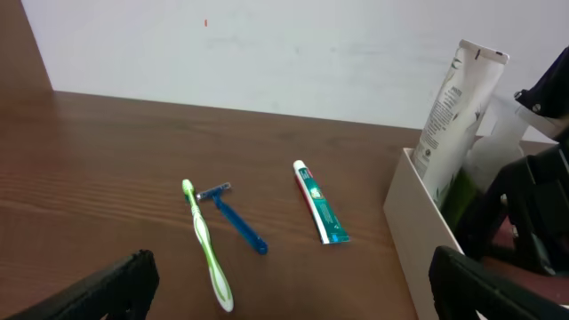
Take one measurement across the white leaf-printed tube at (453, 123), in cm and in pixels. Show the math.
Real span ≈ 4.7 cm
Edge pixels: (430, 113), (475, 132)
Span in the image = √((475 - 430)² + (132 - 113)²) = 49 px
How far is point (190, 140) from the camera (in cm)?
49.5
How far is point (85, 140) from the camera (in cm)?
47.1
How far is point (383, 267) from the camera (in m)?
0.300
